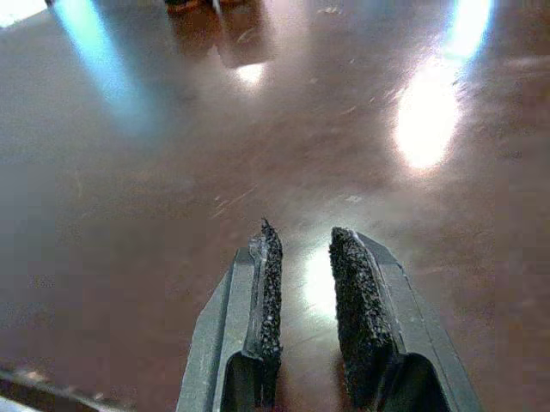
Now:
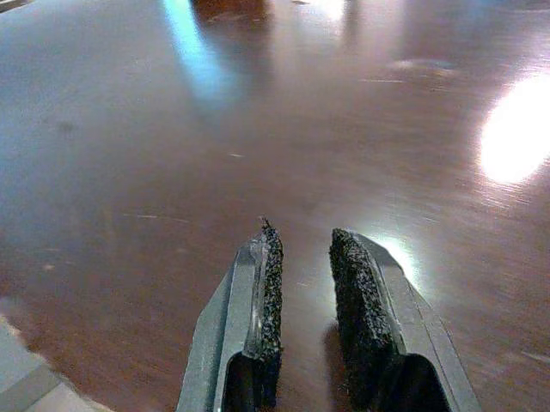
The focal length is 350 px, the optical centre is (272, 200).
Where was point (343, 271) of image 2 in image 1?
on the gripper
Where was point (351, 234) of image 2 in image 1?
on the gripper
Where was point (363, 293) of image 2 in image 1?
on the gripper
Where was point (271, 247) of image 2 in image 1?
on the gripper
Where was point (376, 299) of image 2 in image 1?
on the gripper
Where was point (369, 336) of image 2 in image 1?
on the gripper
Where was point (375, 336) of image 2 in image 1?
on the gripper
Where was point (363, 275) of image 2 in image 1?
on the gripper
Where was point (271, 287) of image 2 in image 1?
on the gripper
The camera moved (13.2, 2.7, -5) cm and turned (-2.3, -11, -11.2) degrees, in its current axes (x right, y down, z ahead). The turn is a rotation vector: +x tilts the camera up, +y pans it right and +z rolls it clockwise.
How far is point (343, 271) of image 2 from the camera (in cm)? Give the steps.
Same point in image 1: it moves with the camera, so can't triangulate
Depth ≈ 8.9 cm
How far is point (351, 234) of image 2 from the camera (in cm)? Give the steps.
Same point in image 1: it moves with the camera, so can't triangulate
Depth ≈ 8.9 cm
